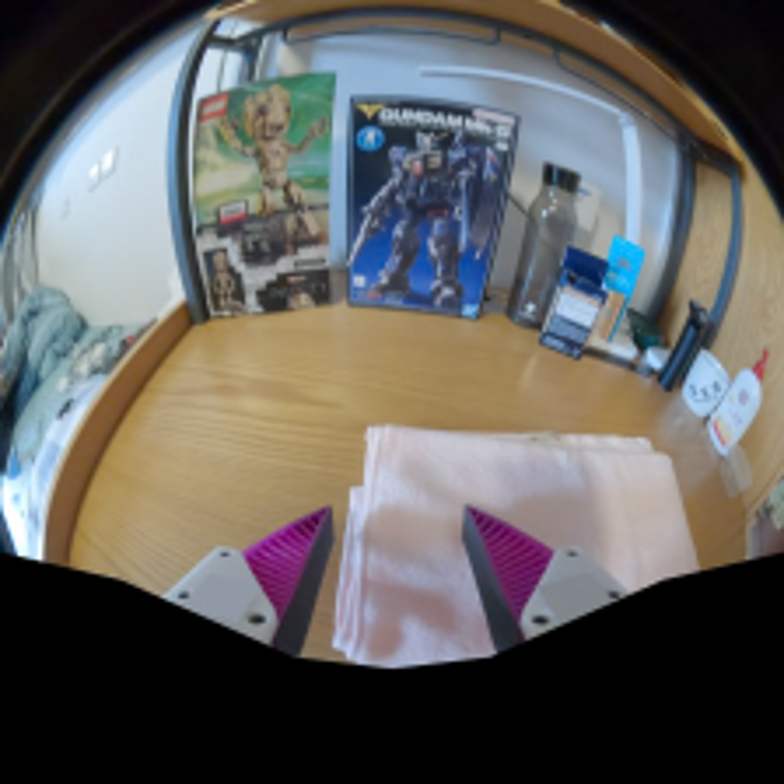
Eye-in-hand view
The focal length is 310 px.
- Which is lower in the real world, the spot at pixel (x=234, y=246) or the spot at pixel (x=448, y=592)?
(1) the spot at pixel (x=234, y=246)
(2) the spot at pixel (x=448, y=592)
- (2)
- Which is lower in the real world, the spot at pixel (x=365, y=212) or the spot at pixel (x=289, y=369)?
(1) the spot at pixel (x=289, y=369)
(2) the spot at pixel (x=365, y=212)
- (1)
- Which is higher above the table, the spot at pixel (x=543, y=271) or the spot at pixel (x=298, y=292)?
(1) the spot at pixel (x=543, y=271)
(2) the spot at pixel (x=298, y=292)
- (1)
